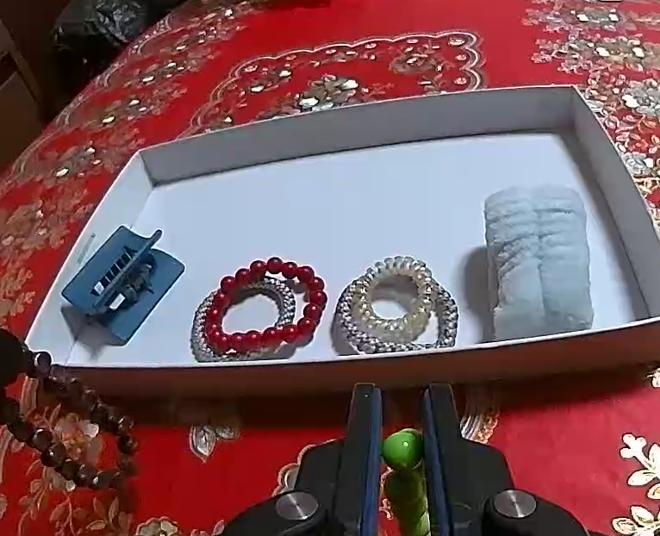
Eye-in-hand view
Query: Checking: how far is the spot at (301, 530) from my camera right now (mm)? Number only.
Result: 70
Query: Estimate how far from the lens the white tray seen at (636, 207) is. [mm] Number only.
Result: 240
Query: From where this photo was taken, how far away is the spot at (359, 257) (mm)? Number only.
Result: 303
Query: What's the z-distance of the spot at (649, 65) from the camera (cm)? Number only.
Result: 39.5
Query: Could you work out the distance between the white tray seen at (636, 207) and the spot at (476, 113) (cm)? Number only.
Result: 14.8
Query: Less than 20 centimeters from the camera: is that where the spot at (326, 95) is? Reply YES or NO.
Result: NO
